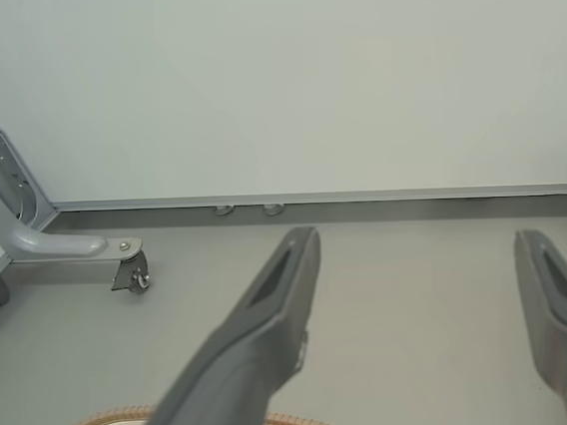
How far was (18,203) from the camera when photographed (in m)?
0.924

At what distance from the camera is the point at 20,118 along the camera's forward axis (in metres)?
0.860

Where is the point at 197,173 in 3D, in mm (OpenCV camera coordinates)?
(-134, -64, 842)

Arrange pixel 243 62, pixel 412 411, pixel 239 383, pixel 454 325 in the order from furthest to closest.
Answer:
pixel 243 62
pixel 454 325
pixel 412 411
pixel 239 383

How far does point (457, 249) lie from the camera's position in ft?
2.381

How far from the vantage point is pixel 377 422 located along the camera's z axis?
1.817ft

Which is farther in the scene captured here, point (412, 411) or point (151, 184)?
point (151, 184)

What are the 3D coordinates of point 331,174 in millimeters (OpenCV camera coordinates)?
(76, -60, 772)

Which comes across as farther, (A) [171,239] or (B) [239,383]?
(A) [171,239]

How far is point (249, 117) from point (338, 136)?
0.134 m

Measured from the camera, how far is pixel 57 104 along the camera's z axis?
825 mm

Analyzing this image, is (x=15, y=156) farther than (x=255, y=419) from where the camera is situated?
Yes

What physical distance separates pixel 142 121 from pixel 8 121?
0.225 metres

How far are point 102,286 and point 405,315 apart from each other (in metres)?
0.503

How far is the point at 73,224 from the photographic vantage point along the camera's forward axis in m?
1.021

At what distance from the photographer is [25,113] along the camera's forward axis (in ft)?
2.794

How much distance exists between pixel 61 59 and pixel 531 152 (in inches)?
27.08

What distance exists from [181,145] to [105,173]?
0.160 metres

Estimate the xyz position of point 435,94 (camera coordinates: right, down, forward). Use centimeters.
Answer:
(20.6, -16.3, 64.3)

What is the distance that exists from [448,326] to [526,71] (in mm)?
355

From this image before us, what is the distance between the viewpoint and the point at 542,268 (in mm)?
87

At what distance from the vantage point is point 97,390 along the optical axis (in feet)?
2.337

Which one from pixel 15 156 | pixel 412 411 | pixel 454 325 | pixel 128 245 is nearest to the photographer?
pixel 412 411
